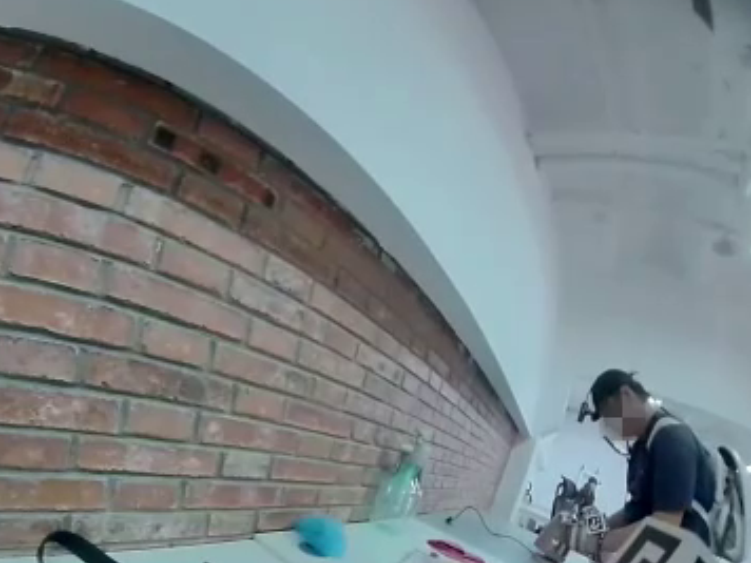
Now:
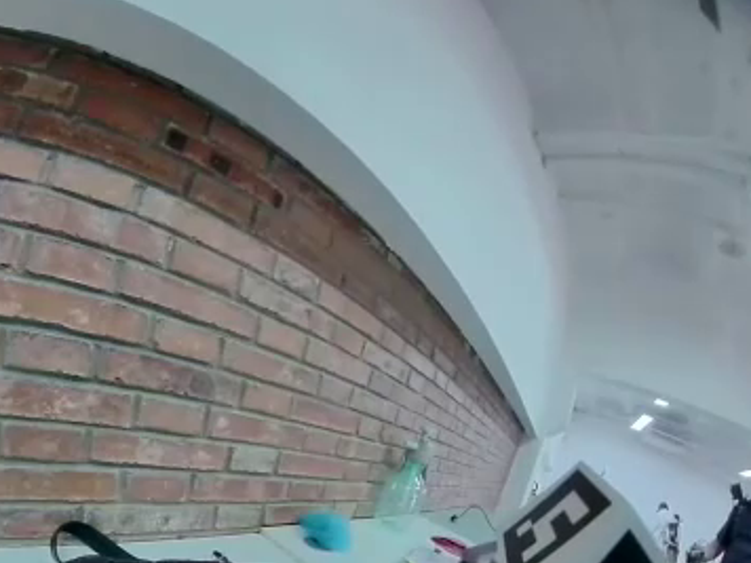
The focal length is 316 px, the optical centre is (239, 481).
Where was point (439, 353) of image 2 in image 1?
[433, 354]
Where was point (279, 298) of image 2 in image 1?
[271, 299]
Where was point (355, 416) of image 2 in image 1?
[349, 419]
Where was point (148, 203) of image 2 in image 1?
[136, 203]
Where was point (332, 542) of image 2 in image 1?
[327, 548]
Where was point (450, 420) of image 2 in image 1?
[445, 422]
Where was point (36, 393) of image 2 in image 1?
[21, 399]
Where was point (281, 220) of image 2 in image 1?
[273, 220]
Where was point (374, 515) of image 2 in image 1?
[369, 519]
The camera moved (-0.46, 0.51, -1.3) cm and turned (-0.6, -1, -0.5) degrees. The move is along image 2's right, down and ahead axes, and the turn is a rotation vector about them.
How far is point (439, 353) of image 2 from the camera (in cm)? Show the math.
Same point in image 1: (433, 354)
Lens distortion: too large to triangulate
Depth by eye ≈ 89.9 cm
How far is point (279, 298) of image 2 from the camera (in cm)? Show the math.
Same point in image 1: (271, 299)
Lens distortion: too large to triangulate
Depth by eye ≈ 51.3 cm
